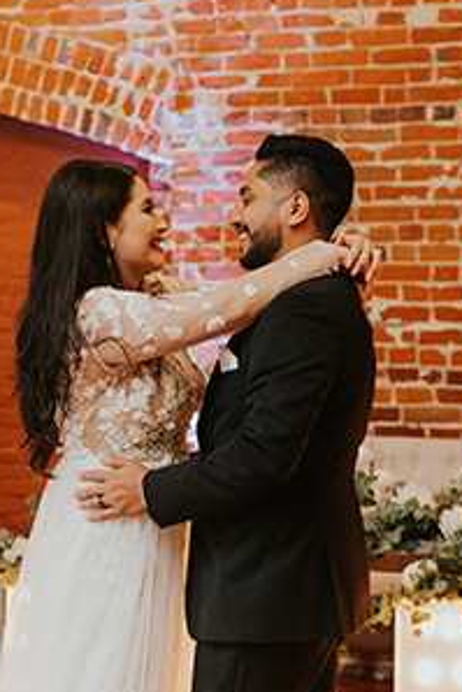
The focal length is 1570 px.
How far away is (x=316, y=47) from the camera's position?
673 centimetres

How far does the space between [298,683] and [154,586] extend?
14.5 inches

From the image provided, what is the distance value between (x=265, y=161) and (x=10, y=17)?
4.42m

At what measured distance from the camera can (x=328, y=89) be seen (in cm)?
672

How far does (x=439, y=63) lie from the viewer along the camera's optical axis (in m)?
6.58

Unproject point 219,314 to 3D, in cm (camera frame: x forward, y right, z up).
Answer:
(288, -2, 6)

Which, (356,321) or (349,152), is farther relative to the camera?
(349,152)

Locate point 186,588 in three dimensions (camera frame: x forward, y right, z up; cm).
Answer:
(289, -8, -45)

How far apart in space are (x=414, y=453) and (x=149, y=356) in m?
3.66

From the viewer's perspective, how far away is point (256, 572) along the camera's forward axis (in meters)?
2.78

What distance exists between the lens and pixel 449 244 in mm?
6565

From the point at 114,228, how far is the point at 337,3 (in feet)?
12.7

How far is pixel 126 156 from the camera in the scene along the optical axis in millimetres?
7139

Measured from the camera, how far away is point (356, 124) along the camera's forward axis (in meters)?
6.70

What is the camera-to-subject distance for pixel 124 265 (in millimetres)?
3107

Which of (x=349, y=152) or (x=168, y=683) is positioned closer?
(x=168, y=683)

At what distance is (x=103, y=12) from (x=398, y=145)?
4.75ft

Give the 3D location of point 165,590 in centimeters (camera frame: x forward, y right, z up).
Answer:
(303, -13, -48)

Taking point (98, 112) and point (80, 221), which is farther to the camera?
point (98, 112)

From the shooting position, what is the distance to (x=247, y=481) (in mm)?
2733

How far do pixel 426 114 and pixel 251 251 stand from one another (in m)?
3.78
